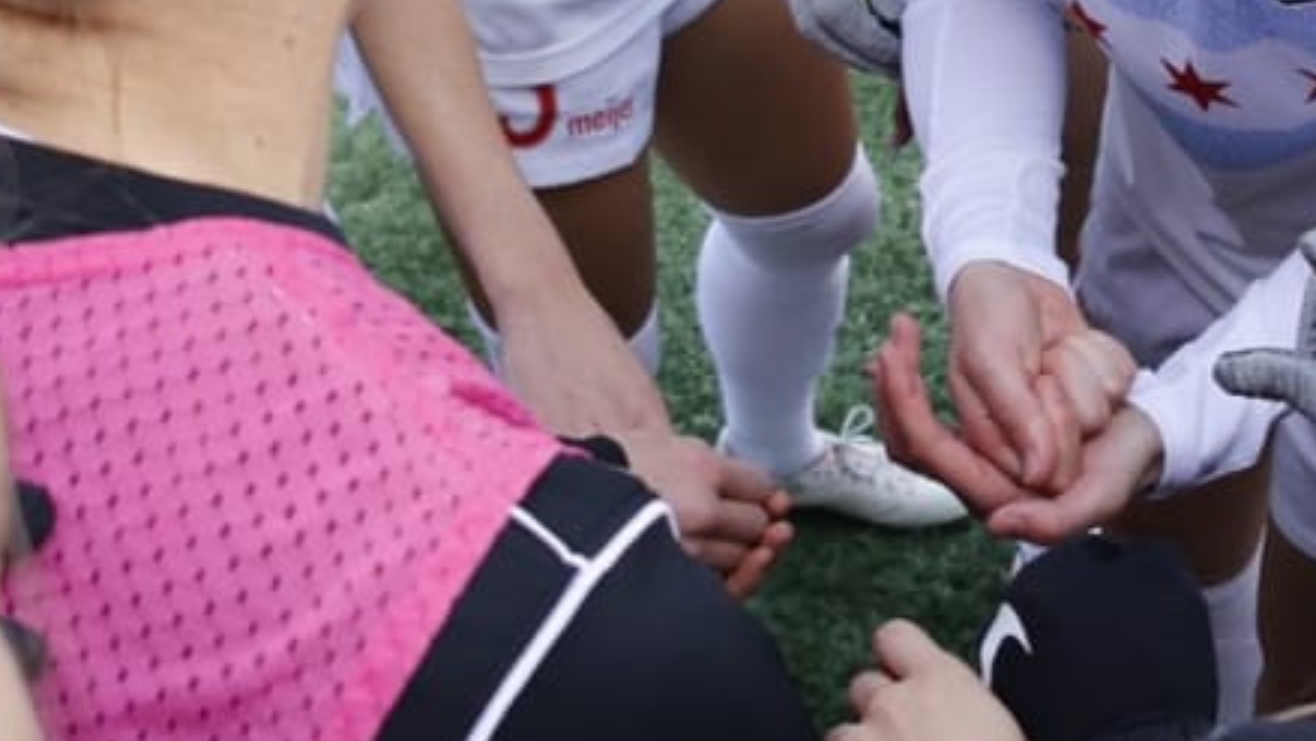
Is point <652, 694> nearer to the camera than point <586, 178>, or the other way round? Point <652, 694>
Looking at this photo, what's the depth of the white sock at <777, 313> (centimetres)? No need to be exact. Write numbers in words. One hundred ninety-three centimetres
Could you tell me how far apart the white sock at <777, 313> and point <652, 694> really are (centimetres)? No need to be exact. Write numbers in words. One hundred ten centimetres
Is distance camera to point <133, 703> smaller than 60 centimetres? Nope
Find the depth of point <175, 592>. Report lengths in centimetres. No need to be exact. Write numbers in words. Eighty-two centimetres
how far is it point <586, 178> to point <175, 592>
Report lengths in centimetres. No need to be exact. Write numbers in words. One hundred four centimetres
